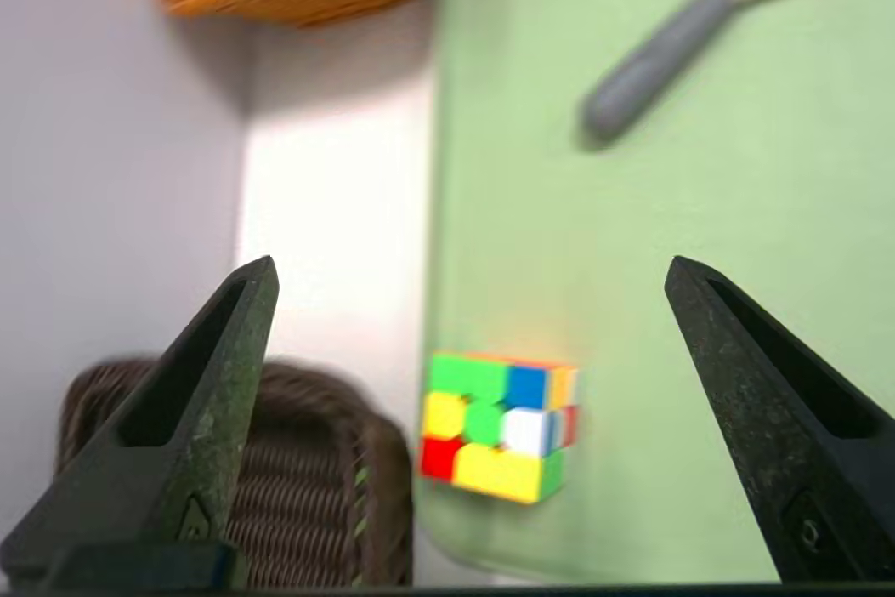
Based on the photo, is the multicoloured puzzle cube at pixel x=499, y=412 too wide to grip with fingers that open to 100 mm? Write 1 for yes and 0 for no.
0
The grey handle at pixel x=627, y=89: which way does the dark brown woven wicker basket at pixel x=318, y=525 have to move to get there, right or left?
right
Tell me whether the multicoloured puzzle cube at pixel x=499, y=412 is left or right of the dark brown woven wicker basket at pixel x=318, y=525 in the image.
right
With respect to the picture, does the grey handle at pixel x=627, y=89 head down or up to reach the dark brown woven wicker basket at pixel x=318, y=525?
down
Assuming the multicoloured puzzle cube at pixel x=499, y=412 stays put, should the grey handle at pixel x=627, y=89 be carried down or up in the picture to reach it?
down
